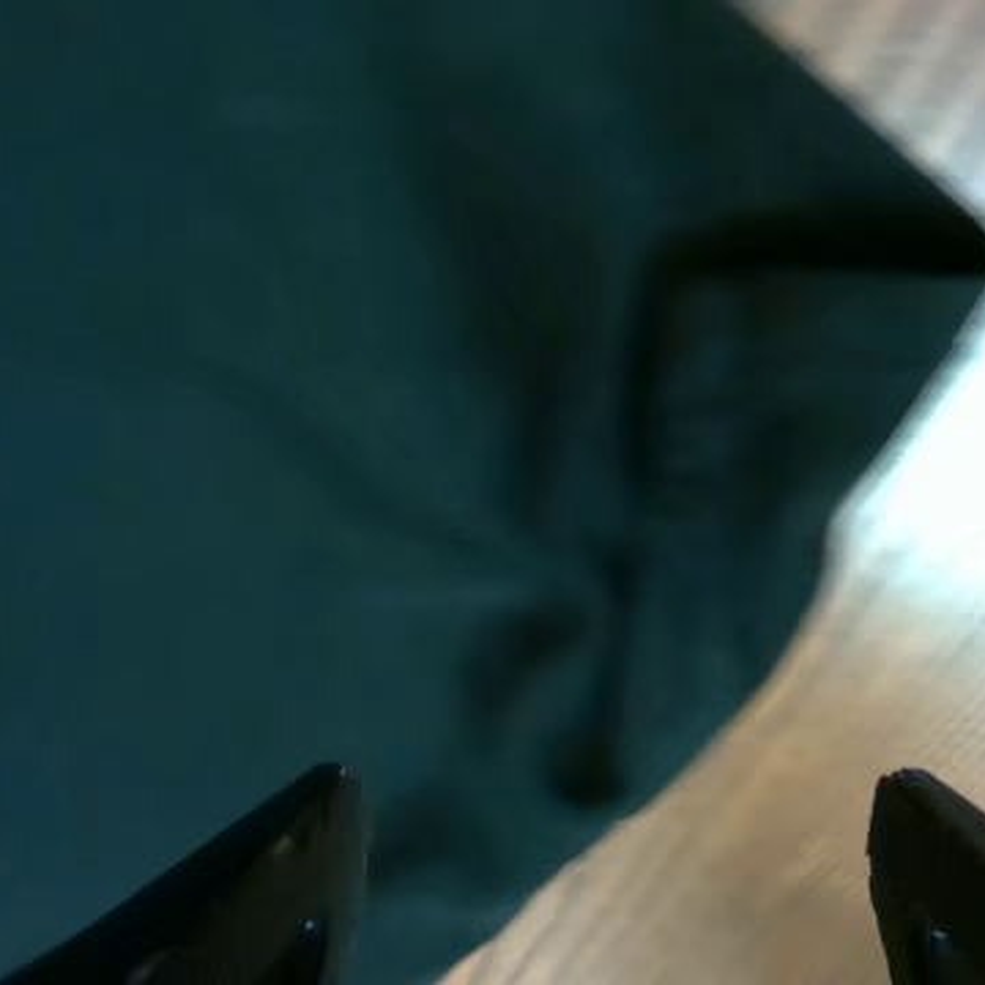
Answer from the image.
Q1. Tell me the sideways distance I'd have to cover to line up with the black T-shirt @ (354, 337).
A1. To be in line with the black T-shirt, the fingertips should slide 4.5 cm to the left.

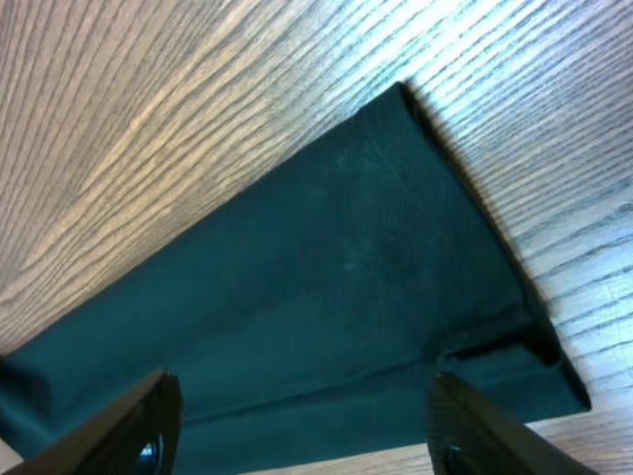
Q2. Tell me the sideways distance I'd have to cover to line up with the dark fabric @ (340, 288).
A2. To be in line with the dark fabric @ (340, 288), the fingertips should slide 2.0 cm to the right.

